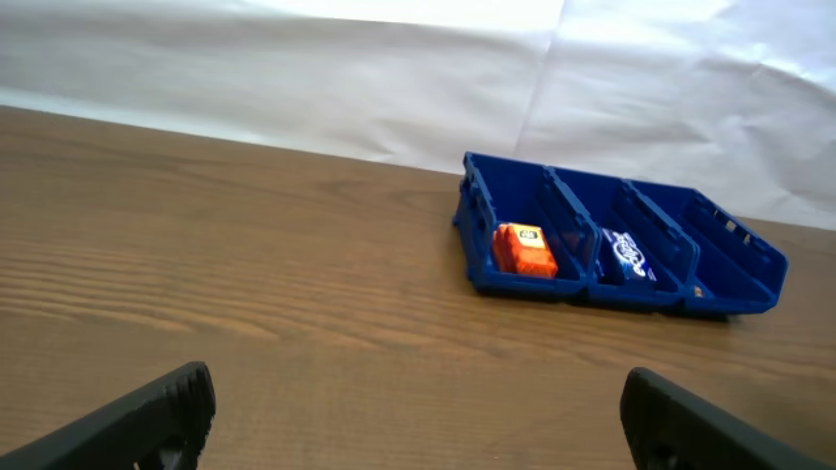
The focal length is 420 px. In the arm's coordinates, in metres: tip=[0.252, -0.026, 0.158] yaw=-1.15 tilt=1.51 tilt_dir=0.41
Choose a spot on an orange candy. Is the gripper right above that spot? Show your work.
Orange candy: at (520, 248)
Where the gripper would land: below the image
Error right in the image ≈ 0.110 m
Error up in the image ≈ 0.275 m
Image right, in the arm's axes = (cos(yaw), sin(yaw)) = (cos(-1.15), sin(-1.15)) = (0.408, -0.913)
Image up, in the arm's axes = (-sin(yaw), cos(yaw)) = (0.913, 0.408)
Move = error right × image right + error up × image up = 0.110 × (0.408, -0.913) + 0.275 × (0.913, 0.408) = (0.296, 0.012) m
New position = tip + move = (0.252, -0.026) + (0.296, 0.012) = (0.548, -0.014) m
Length of the move = √(0.296² + 0.012²) = 0.296 m
Lined up (within 0.02 m)? 0.296 ≥ 0.02, so no
